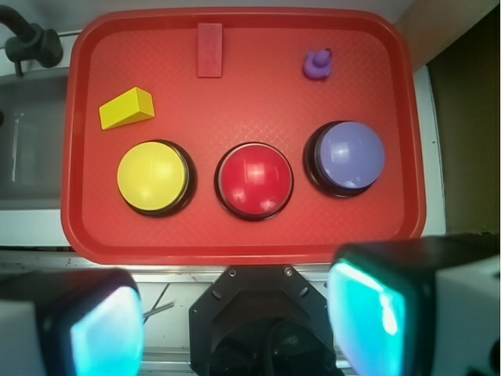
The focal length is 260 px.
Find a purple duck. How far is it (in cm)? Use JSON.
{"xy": [318, 64], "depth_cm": 29.3}
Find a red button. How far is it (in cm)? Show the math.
Position in the image: (254, 179)
Edge pixels: (237, 146), (271, 216)
Size in pixels = √((271 - 237)² + (216 - 146)²) = 78 px
Actual size ≈ 8.0 cm
Distance from the camera = focal length × actual size / size in pixels = 260 × 8.0 / 78 = 26.7 cm
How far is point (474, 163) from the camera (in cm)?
27.1
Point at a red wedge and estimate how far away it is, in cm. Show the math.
Position in the image: (209, 49)
Edge pixels: (210, 23), (210, 77)
Size in pixels = 77 - 23 = 54 px
Actual size ≈ 6.1 cm
Distance from the camera = focal length × actual size / size in pixels = 260 × 6.1 / 54 = 29.4 cm
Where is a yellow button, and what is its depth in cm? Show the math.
Position in the image: (152, 176)
Edge pixels: (136, 145), (167, 207)
Size in pixels = √((167 - 136)² + (207 - 145)²) = 69 px
Actual size ≈ 7.1 cm
Distance from the camera = focal length × actual size / size in pixels = 260 × 7.1 / 69 = 26.8 cm
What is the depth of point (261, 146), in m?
0.27
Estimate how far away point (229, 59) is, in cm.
30.6
